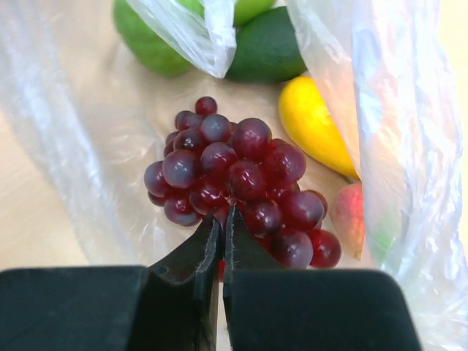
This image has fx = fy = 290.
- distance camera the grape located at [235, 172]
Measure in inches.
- 5.8 in.
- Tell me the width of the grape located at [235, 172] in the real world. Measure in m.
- 0.021 m.
